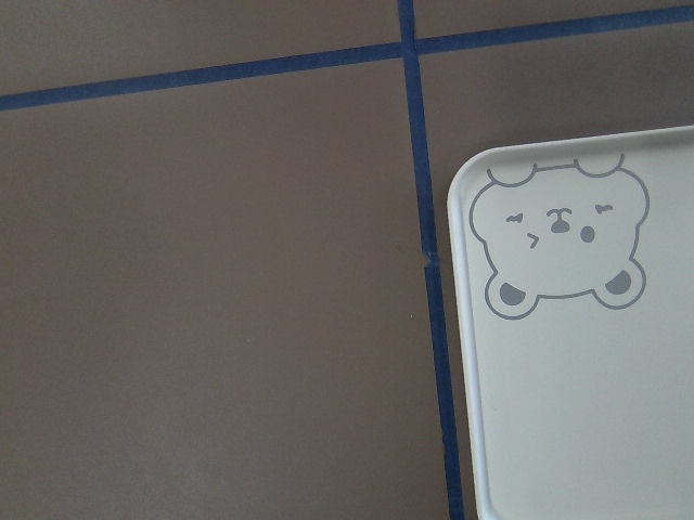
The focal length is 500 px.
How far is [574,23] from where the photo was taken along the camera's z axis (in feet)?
1.043

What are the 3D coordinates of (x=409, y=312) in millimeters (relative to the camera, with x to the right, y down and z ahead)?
(41, 33, 335)

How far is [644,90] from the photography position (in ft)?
1.044

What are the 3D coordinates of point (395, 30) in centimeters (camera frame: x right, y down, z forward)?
(3.1, -14.9, 32.4)

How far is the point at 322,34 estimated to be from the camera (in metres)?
0.326

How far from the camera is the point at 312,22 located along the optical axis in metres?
0.326

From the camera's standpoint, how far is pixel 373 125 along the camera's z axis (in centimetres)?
32.9

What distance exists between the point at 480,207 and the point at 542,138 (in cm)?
5.9

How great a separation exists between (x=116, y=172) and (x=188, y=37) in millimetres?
102

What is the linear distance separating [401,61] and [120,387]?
0.291 metres

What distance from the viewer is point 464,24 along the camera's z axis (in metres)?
0.321

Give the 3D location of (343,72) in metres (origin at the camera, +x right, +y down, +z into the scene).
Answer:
(-0.003, -0.124, 0.327)

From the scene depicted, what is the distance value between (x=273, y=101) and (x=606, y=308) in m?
0.254

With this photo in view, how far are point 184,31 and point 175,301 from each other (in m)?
0.179

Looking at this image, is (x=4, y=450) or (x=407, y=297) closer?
(x=407, y=297)

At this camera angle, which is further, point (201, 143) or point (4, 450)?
point (4, 450)

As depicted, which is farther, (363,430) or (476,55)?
(363,430)

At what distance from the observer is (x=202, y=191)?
1.108 ft

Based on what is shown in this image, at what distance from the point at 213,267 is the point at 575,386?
0.252 m

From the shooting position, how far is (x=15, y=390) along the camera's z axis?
0.355m

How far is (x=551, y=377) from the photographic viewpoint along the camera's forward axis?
0.328 m
